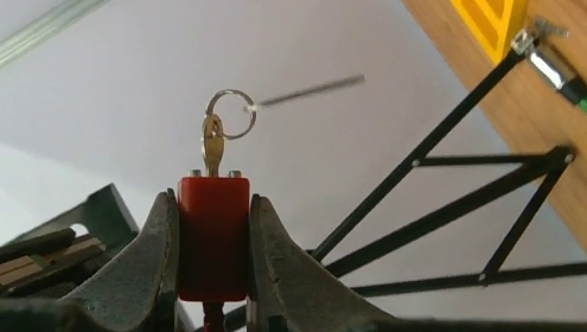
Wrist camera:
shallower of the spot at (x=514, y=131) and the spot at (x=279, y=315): spot at (x=279, y=315)
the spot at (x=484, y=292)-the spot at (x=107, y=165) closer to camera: spot at (x=484, y=292)
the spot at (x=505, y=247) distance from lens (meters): 0.536
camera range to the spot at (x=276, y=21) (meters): 0.862
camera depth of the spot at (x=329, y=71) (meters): 0.830
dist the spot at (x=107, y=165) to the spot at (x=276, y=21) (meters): 0.383
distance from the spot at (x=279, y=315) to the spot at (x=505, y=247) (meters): 0.512
